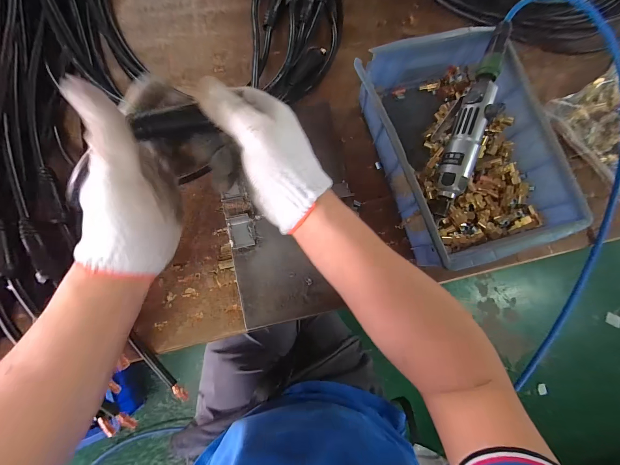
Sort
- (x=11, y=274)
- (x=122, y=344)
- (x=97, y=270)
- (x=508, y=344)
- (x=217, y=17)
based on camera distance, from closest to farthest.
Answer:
1. (x=97, y=270)
2. (x=122, y=344)
3. (x=11, y=274)
4. (x=217, y=17)
5. (x=508, y=344)

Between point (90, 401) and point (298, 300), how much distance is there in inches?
8.78

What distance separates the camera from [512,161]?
385 millimetres

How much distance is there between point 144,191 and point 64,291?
10.3cm

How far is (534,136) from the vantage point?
1.173 feet

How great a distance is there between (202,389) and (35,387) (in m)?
0.293

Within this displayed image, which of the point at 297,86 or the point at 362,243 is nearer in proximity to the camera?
the point at 362,243

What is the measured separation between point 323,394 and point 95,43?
64.5cm

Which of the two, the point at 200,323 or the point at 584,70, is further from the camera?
the point at 584,70

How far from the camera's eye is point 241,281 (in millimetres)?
347

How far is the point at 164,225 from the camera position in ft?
0.765

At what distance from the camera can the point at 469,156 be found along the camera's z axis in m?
0.345

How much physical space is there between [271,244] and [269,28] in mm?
324

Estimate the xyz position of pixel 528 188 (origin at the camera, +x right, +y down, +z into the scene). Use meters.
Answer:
(0.304, -0.061, 0.375)

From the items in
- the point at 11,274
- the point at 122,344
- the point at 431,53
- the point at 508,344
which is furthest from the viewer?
the point at 508,344

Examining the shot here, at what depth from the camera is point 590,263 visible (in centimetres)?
40.6

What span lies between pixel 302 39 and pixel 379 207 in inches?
10.72

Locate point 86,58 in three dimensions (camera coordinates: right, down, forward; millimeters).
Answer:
(-316, -246, 381)

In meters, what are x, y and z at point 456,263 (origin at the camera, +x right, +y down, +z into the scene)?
(0.166, 0.035, 0.303)

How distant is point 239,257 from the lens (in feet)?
1.151

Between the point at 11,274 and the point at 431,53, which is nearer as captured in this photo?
the point at 11,274

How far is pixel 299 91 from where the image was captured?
39.9 cm

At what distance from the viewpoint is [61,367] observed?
8.38 inches
